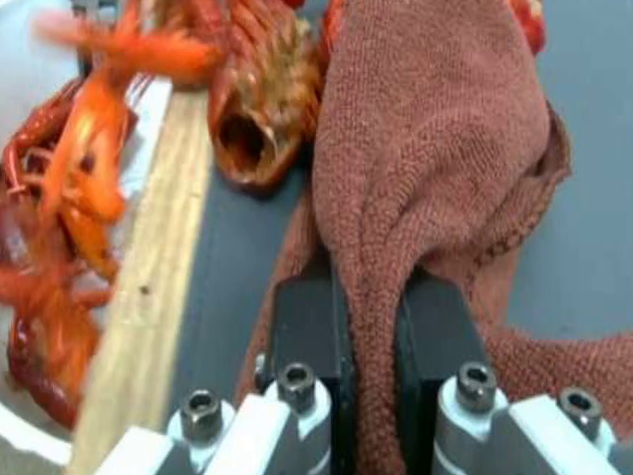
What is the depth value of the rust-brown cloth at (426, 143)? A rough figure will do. The depth is 0.13 m.
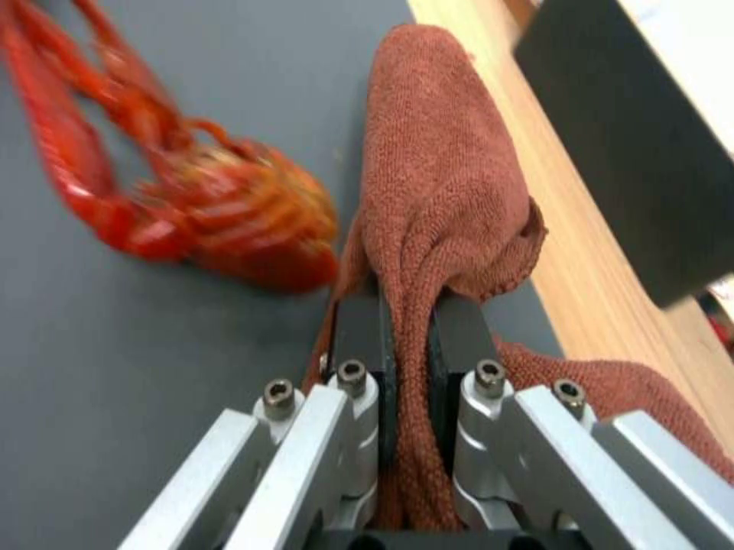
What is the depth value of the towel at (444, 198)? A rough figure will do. The depth is 0.12 m.
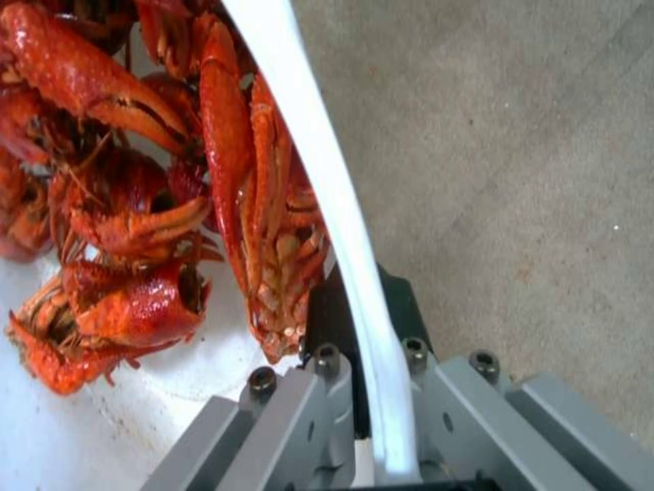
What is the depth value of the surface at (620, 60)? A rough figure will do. The depth is 0.59 m.
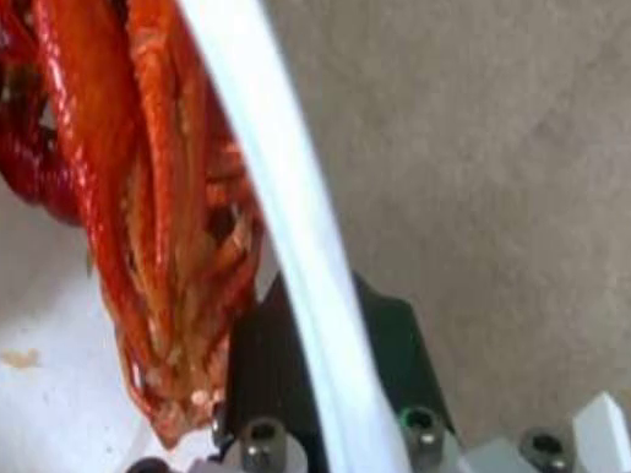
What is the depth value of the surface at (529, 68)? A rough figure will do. The depth is 0.68 m.
